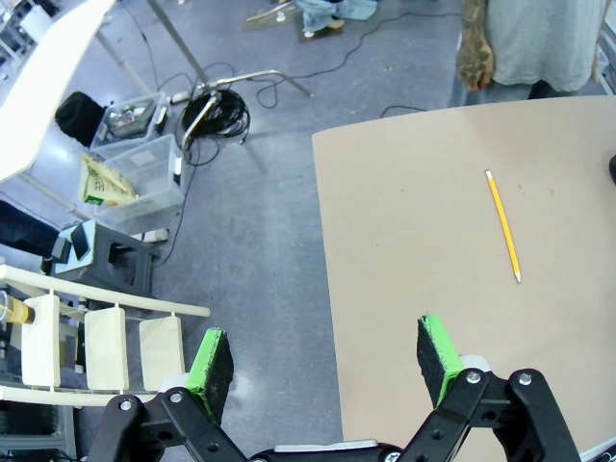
**Identify whichever of the spot at (112,72) and the spot at (225,37) lies farther from the camera.**
the spot at (112,72)

**Identify whichever of the spot at (242,148) and the spot at (32,91) lies farther from the camera.**
the spot at (242,148)

**Identify whichever of the spot at (275,342) and the spot at (212,165) lies farther from the camera.**
the spot at (212,165)

**What's the distance from my viewpoint to the spot at (364,19)?**
192 cm

**What's the distance between the spot at (32,91) and the spot at (112,72)?**
178 cm

**Q: distance between the spot at (275,342) and the spot at (242,148)?**
100 cm

**How far is the spot at (212,165) away from the spot at (225,37)?**
114 cm

